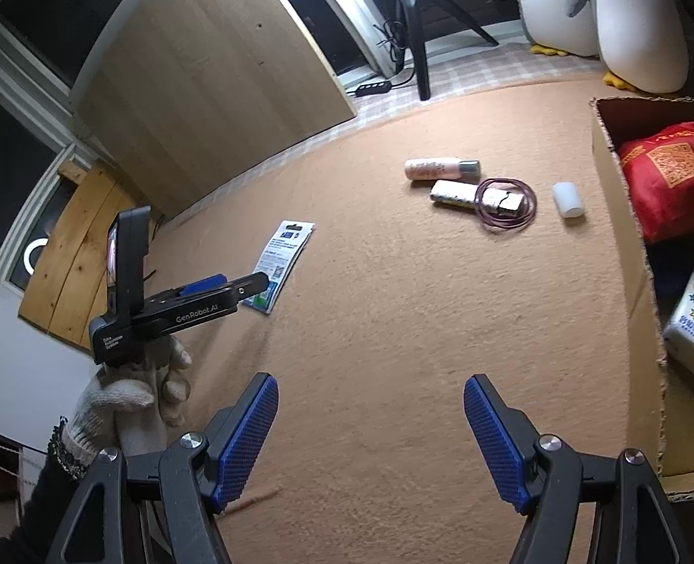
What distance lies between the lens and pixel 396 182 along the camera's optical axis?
311 mm

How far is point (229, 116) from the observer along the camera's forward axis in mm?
465

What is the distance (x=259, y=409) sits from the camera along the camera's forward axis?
0.316 ft

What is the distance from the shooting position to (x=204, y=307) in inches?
8.84

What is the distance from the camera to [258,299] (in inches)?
13.28

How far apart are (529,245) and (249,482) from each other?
31.0 centimetres

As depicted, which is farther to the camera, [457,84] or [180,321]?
[457,84]

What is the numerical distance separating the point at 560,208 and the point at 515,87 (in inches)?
8.11

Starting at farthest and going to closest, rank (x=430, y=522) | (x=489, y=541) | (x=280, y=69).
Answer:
1. (x=280, y=69)
2. (x=430, y=522)
3. (x=489, y=541)

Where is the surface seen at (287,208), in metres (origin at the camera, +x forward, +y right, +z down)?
(0.399, -0.078, -0.096)

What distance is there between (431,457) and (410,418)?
32 millimetres

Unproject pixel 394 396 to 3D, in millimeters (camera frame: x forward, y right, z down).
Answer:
(209, 33, 80)

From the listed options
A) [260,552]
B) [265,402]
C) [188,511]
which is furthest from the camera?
[260,552]

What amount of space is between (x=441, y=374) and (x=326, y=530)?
149 millimetres

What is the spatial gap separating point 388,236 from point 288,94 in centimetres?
31.5

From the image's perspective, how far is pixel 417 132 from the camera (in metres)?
0.334

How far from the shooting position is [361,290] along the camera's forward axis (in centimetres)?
27.0

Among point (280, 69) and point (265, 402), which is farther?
point (280, 69)

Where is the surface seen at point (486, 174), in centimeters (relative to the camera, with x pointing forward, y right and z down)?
(25.4, 12.4, -9.9)

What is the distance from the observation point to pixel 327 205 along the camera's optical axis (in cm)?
35.4

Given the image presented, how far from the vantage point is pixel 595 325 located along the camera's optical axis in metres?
0.153

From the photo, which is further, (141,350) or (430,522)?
(141,350)

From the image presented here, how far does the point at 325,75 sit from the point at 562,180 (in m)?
0.350
